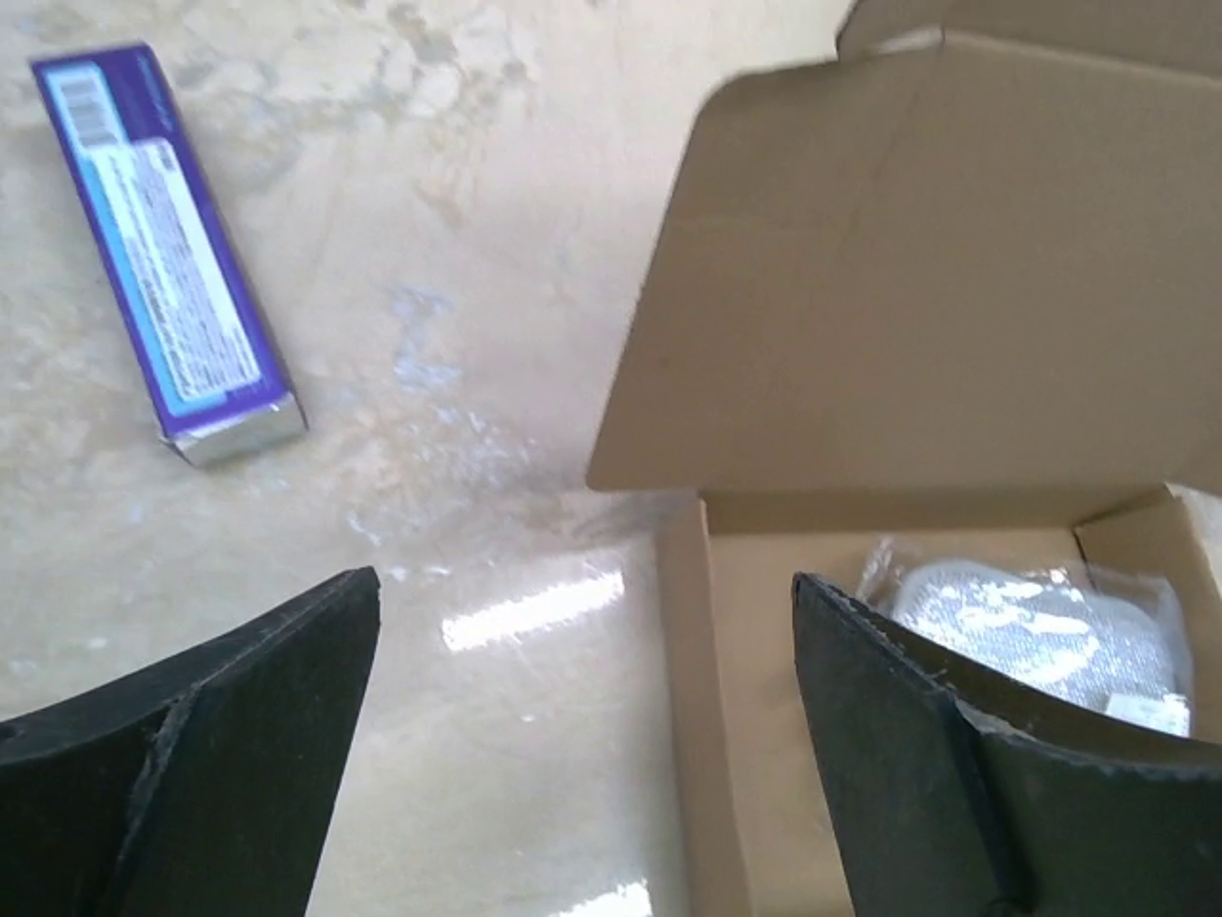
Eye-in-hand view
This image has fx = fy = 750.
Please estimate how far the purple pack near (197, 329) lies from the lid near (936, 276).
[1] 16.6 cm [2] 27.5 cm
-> 2
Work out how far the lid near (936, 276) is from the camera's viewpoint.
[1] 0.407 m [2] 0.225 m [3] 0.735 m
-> 2
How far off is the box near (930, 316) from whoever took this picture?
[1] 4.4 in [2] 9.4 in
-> 2
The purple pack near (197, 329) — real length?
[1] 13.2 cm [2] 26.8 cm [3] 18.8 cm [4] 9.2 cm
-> 3
